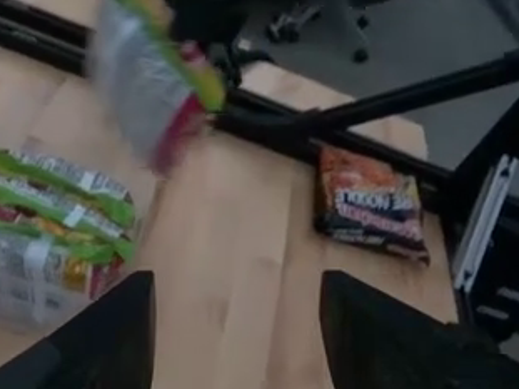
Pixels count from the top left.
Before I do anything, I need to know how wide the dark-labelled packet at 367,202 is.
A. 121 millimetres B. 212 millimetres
A
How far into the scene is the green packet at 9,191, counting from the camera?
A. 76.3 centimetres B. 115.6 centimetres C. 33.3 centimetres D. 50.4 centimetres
C
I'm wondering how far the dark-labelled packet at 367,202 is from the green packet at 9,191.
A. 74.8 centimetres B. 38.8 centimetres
B
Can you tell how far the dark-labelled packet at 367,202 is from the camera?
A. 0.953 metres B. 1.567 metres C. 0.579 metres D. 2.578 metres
C
